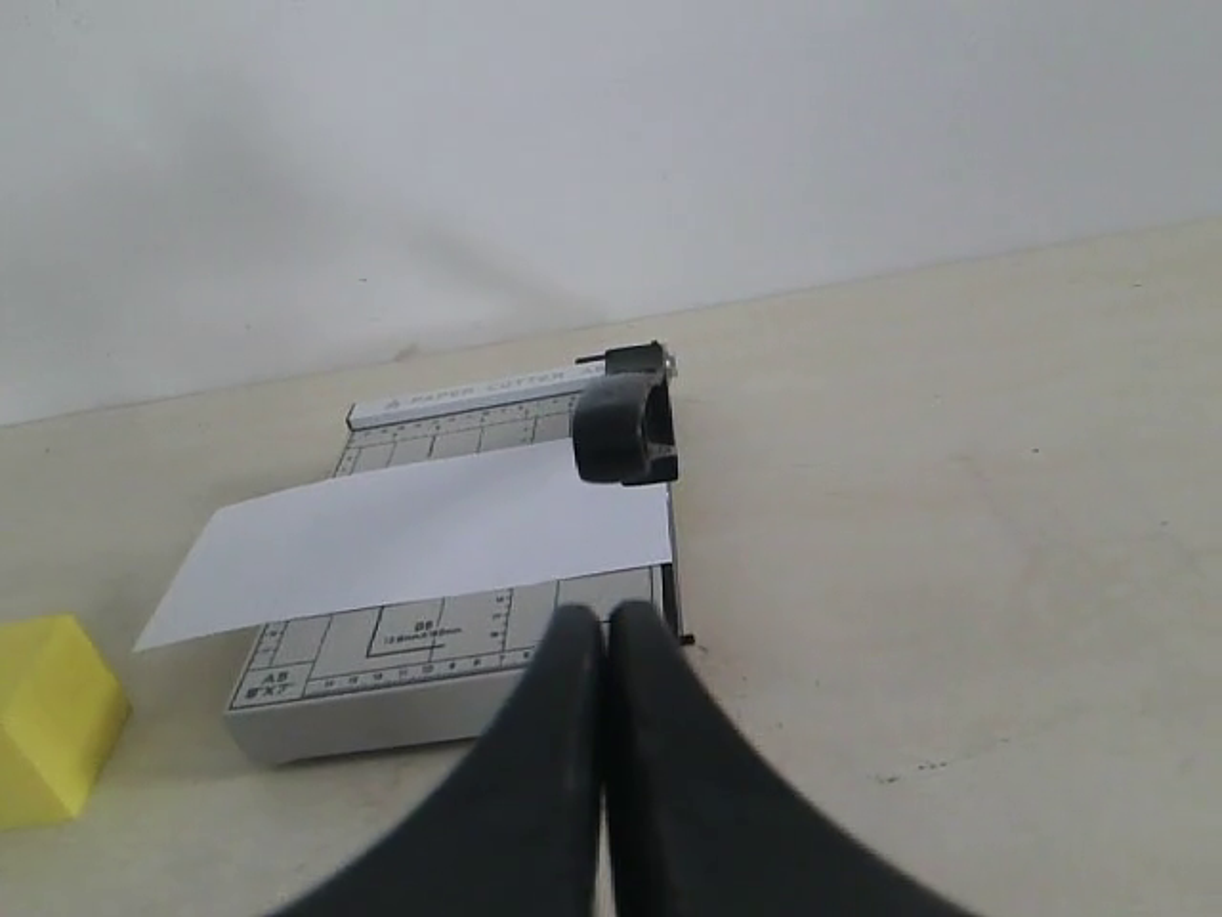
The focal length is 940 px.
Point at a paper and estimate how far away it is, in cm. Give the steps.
Position in the image: (506, 516)
Opposite edges: (178, 573), (667, 491)
Apparent size = √((667 − 178)² + (573 − 491)²) = 496 px
True size ≈ 25.2 cm
Distance = focal length × true size ÷ apparent size = 940 × 25.2 ÷ 496 = 47.8 cm
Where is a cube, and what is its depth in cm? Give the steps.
Position in the image: (65, 707)
Opposite edges: (64, 616), (64, 820)
Apparent size = 820 − 616 = 204 px
True size ≈ 8.4 cm
Distance = focal length × true size ÷ apparent size = 940 × 8.4 ÷ 204 = 38.7 cm
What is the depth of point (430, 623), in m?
0.397
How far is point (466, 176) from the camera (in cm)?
62.8
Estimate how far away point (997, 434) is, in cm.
48.2
